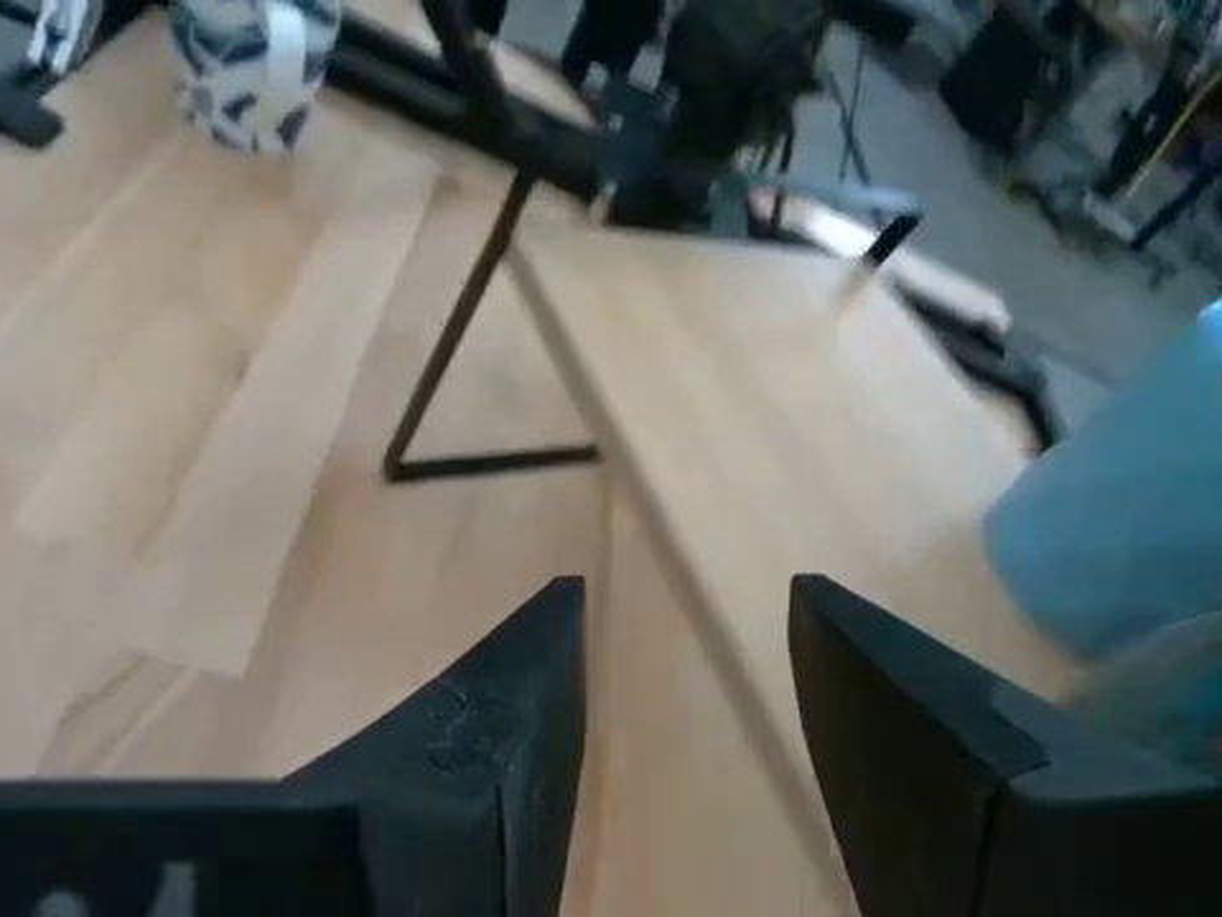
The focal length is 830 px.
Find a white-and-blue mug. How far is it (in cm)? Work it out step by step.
Position in the image: (250, 42)
Edges: (182, 76), (322, 76)
Size in pixels = 322 − 182 = 140 px
Actual size ≈ 7.4 cm
Depth = focal length × actual size ÷ size in pixels = 830 × 7.4 ÷ 140 = 43.9 cm
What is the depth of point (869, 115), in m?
3.898
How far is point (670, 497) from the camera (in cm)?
23.2
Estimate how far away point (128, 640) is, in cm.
28.2
